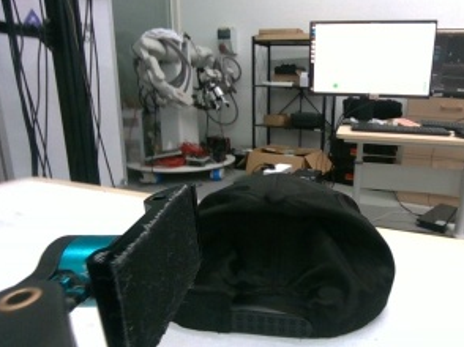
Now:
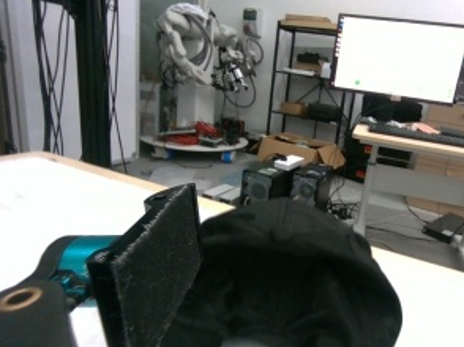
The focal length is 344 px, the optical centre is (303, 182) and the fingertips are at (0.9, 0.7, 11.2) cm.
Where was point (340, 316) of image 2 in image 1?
[337, 266]
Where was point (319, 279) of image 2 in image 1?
[314, 238]
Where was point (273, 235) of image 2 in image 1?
[268, 198]
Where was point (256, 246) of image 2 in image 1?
[253, 210]
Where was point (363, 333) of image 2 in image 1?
[360, 279]
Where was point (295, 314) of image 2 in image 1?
[296, 273]
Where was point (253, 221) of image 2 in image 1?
[248, 191]
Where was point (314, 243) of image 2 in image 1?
[305, 201]
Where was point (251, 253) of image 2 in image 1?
[249, 218]
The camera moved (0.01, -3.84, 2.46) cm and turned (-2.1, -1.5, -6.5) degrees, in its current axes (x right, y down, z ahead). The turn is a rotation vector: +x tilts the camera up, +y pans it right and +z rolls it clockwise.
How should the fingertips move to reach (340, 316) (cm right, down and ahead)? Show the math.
In image 1: (337, 266)
Lens distortion: small
Corrected for the turn = (337, 266) rotated by (2.1, 1.5, 6.5) degrees = (337, 257)
Disparity in y = 257 - 316 = -59 px
Pixels from centre = 257 - 182 = 75 px
Depth = (focal length * move down - pixels from centre * move ahead) / disparity = (344 * (-3.84) - 75 * 2.46) / (-59) = (-1320.96 - 184.5) / (-59) = -1505.46 / (-59) = 25.5 cm
Right of the camera = (x - centre x) * depth / focal length = (340 - 303) * 25.5 / 344 = 2.7 cm
Down from the camera = (y - centre y) * depth / focal length = (316 - 182) * 25.5 / 344 = 9.9 cm
From the fingertips = (right, down, depth) - fingertips = (2.7, 9.9, 25.5) - (0.9, 0.7, 11.2) = (1.8, 9.2, 14.3) cm
Is that point where the fingertips would close? no
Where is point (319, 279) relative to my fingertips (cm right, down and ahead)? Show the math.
In image 1: (314, 238)
Lens distortion: small
Corrected for the turn = (314, 238) rotated by (2.1, 1.5, 6.5) degrees = (317, 227)
Disparity in y = 227 - 279 = -52 px
Pixels from centre = 227 - 182 = 45 px
Depth = (focal length * move down - pixels from centre * move ahead) / disparity = (344 * (-3.84) - 45 * 2.46) / (-52) = (-1320.96 - 110.7) / (-52) = -1431.66 / (-52) = 27.5 cm
Right of the camera = (x - centre x) * depth / focal length = (319 - 303) * 27.5 / 344 = 1.3 cm
Down from the camera = (y - centre y) * depth / focal length = (279 - 182) * 27.5 / 344 = 7.8 cm
From the fingertips = (right, down, depth) - fingertips = (1.3, 7.8, 27.5) - (0.9, 0.7, 11.2) = (0.4, 7.1, 16.3) cm
Is that point where the fingertips would close? no
